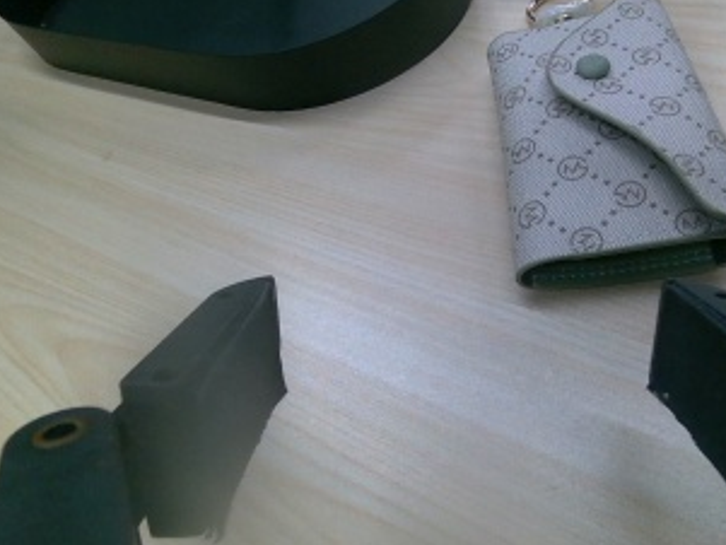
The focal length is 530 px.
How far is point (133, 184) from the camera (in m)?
0.229
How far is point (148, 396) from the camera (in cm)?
6.3
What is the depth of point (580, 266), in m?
0.151
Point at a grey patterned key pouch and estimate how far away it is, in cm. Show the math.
Location: (630, 198)
Endpoints: (509, 189), (712, 112)
Apparent span = sqrt((712 - 509)^2 + (189 - 112)^2) = 217 px
Physical span: about 6.1 cm
Depth = focal length * physical span / apparent span = 530 * 6.1 / 217 = 14.9 cm
